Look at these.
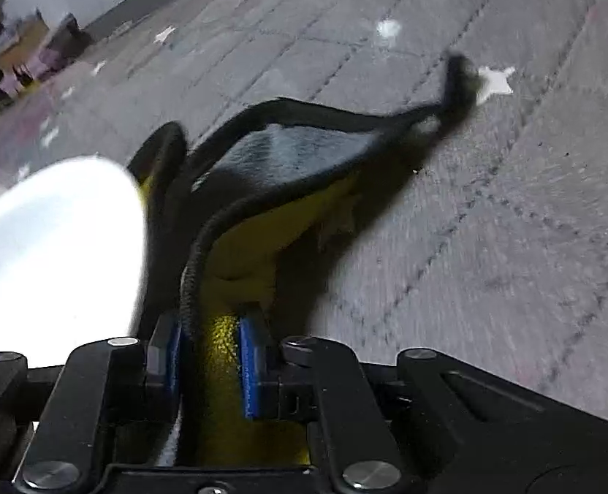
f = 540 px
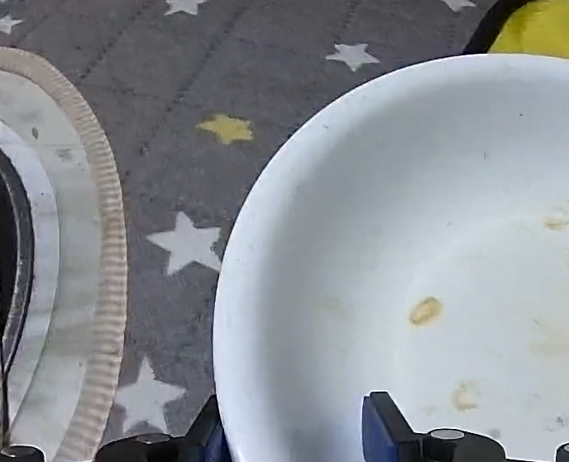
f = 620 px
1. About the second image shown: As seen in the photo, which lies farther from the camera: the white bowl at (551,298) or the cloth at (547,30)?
the cloth
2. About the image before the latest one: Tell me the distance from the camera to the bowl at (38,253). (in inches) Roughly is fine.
9in
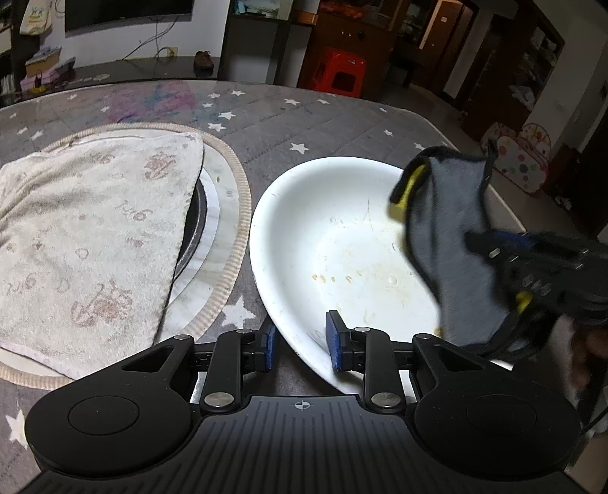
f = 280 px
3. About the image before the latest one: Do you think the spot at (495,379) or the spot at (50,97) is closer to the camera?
the spot at (495,379)
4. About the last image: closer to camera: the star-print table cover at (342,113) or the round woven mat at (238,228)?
the round woven mat
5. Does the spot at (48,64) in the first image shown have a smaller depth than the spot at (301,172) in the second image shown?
no
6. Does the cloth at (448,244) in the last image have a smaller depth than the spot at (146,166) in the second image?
yes
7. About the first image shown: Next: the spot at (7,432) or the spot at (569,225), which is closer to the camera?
the spot at (7,432)
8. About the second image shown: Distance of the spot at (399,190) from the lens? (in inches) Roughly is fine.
8in
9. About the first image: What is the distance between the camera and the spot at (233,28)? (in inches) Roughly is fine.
14in
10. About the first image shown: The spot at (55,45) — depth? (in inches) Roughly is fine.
87in
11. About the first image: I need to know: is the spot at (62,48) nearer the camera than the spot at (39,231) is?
no
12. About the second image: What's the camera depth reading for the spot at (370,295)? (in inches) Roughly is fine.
7in
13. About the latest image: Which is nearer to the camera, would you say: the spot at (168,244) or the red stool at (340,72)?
the spot at (168,244)
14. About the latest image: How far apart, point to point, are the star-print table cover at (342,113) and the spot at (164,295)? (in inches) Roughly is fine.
16in
